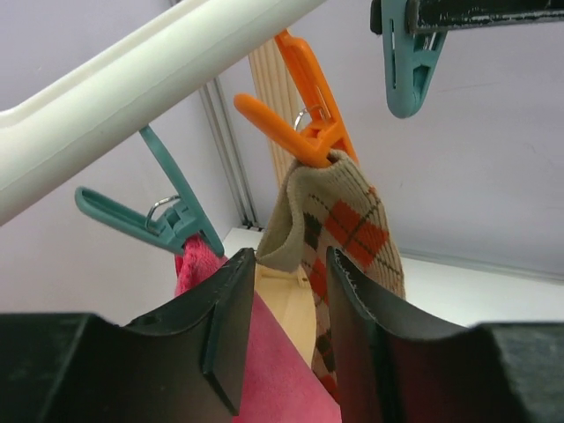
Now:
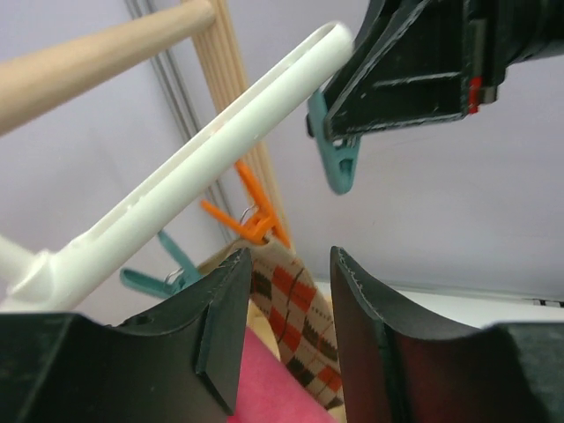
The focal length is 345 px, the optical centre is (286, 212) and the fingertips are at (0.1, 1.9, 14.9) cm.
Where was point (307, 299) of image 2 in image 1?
[372, 247]
